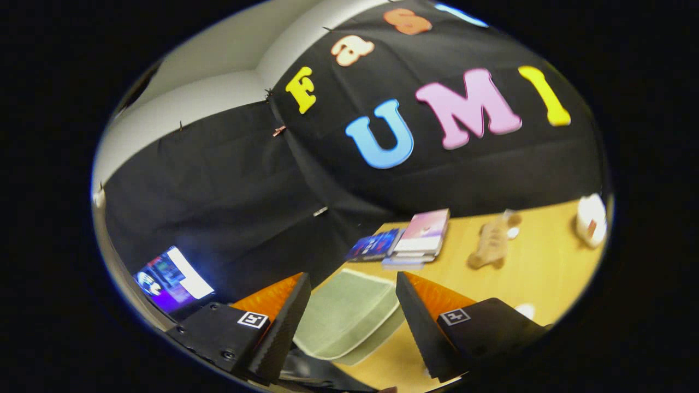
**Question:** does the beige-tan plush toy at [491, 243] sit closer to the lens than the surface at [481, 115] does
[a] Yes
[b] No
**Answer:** a

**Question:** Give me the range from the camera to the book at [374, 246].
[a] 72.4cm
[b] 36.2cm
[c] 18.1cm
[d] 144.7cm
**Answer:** a

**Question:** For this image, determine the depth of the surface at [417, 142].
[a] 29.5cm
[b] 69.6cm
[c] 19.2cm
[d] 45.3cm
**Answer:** b

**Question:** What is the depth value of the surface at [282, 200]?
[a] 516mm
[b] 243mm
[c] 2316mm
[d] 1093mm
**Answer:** d

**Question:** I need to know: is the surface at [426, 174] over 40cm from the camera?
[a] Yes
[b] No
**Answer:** a

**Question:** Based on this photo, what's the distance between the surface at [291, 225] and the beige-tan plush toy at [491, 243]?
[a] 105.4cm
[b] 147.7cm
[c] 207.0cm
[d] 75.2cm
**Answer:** a

